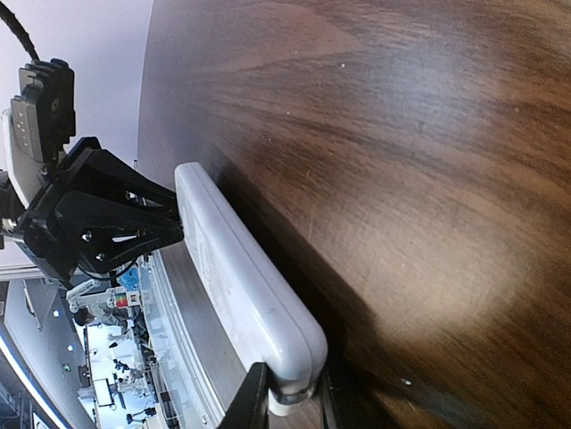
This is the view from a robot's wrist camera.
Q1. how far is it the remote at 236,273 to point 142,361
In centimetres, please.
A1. Between the remote at 236,273 and point 142,361, the distance is 353.3 cm.

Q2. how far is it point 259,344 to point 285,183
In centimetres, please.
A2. Between point 259,344 and point 285,183, the distance is 5.6 cm.

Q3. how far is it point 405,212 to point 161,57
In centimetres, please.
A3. Between point 405,212 and point 161,57, the distance is 38.8 cm.

